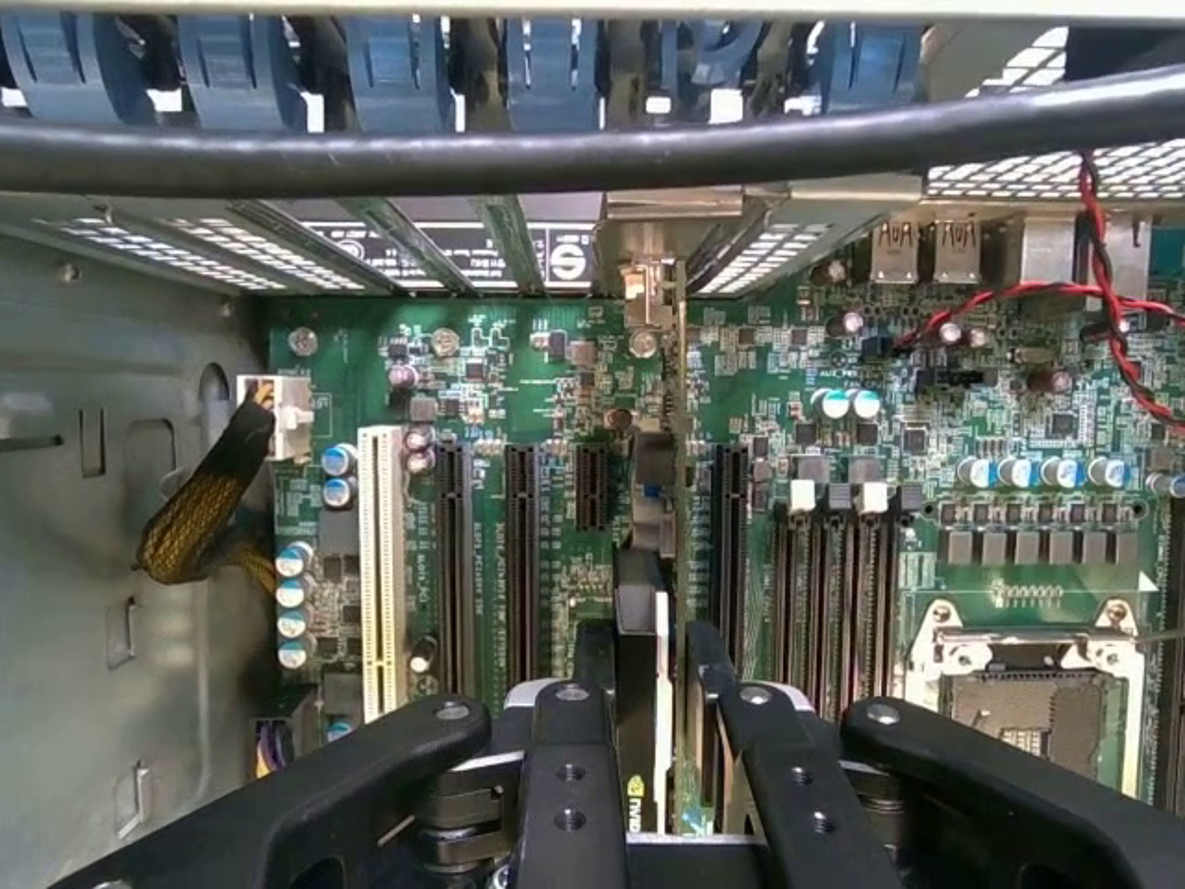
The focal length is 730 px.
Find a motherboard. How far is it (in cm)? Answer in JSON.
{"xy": [928, 519], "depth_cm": 22.2}
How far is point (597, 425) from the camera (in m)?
0.219
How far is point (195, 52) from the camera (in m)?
0.088
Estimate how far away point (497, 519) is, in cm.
22.0
